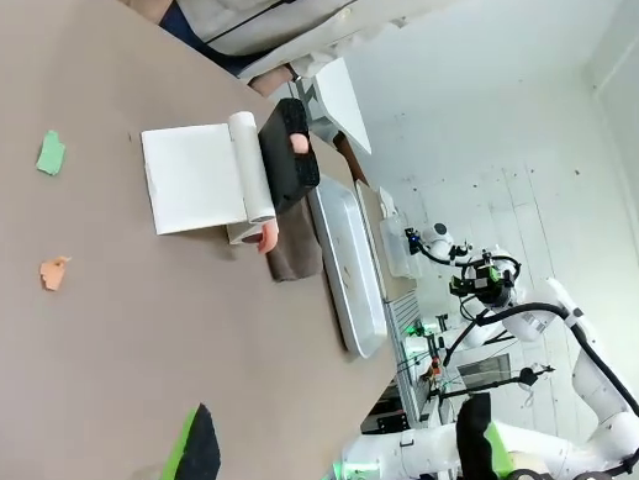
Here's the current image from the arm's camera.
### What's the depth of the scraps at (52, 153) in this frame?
28 cm

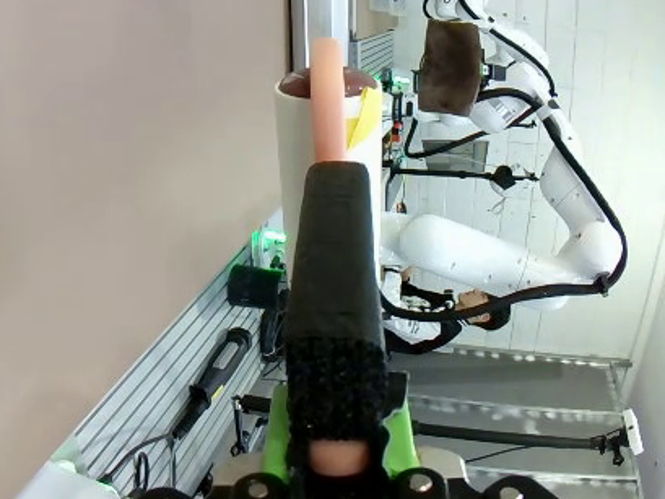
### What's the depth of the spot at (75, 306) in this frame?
41 cm

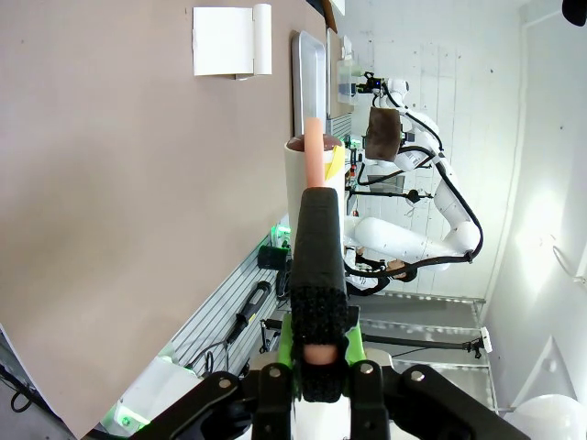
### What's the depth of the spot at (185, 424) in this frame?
8 cm

